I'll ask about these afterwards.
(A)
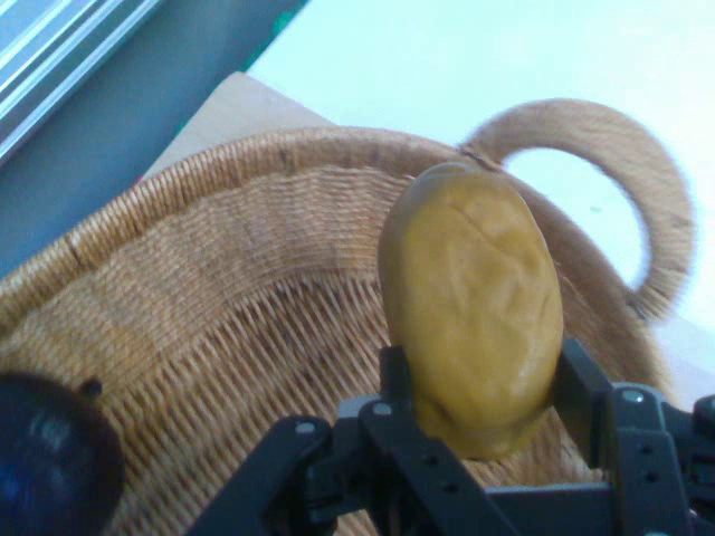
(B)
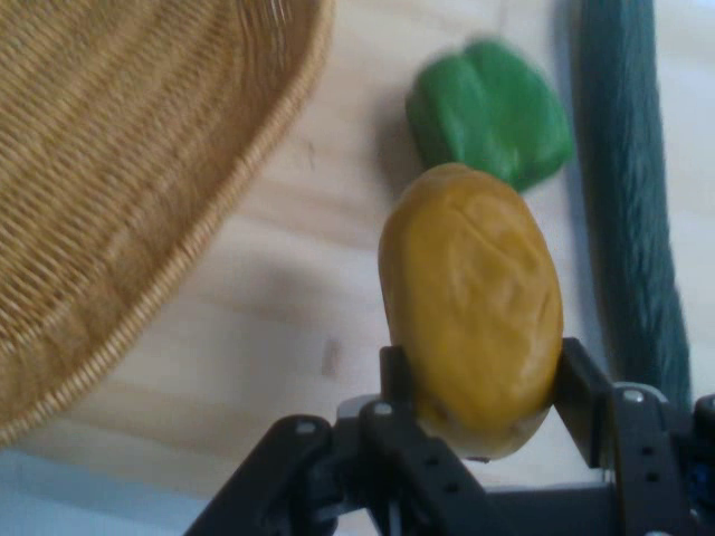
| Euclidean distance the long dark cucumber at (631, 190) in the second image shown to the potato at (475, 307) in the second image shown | 8.6 in |
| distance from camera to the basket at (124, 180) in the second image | 13.4 in |
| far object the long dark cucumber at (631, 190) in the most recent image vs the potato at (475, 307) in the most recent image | the long dark cucumber |
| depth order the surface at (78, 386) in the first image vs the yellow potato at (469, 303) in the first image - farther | the surface at (78, 386) in the first image |
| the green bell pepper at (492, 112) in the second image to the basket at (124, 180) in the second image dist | 7.2 in |
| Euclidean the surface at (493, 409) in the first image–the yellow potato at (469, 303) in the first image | 1.0 in |
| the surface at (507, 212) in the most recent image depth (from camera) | 7.0 in |
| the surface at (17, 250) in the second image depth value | 12.9 in |
